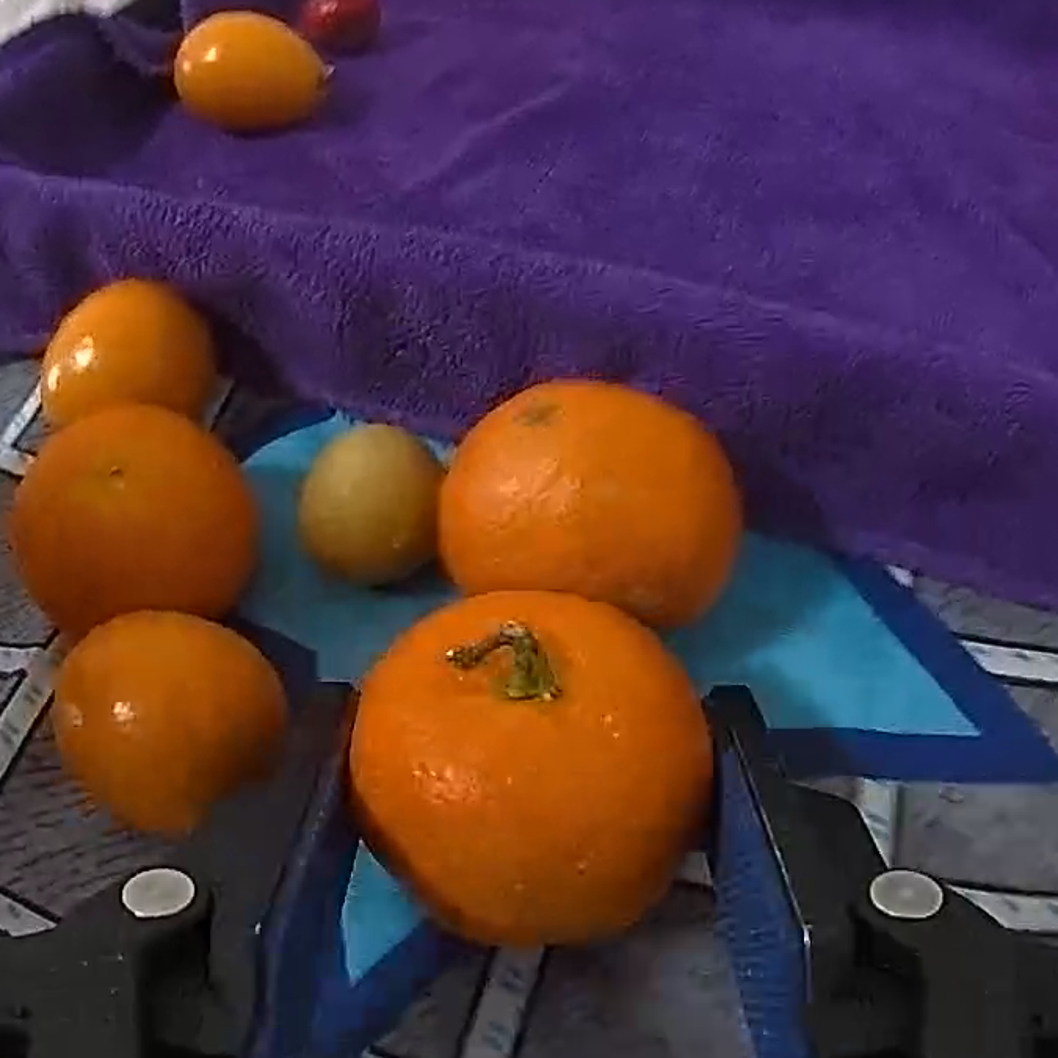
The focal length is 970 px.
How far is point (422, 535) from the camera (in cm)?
14.2
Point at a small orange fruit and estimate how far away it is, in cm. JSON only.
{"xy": [533, 745], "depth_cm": 9.3}
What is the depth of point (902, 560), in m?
0.142
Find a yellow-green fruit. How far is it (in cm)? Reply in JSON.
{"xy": [376, 477], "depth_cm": 14.0}
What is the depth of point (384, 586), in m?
0.150
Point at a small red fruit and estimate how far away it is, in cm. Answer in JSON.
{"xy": [342, 16], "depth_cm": 25.8}
